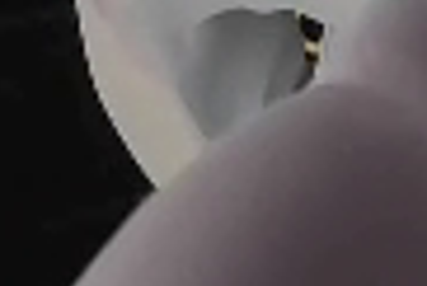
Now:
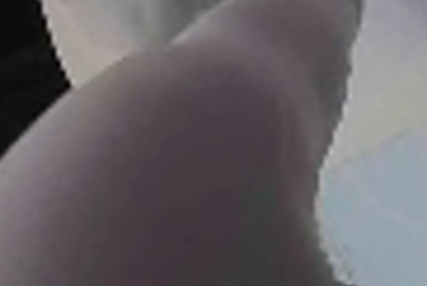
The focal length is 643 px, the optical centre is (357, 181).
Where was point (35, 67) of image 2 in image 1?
[43, 32]
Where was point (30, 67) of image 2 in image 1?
[39, 31]
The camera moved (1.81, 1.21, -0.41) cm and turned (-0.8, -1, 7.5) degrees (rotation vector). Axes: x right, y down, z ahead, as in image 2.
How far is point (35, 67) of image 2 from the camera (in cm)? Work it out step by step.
Same point in image 1: (43, 32)
Lens distortion: too large to triangulate
Depth ≈ 115.2 cm
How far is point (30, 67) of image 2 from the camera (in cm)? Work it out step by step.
Same point in image 1: (39, 31)
Lens distortion: too large to triangulate
Depth ≈ 115.6 cm
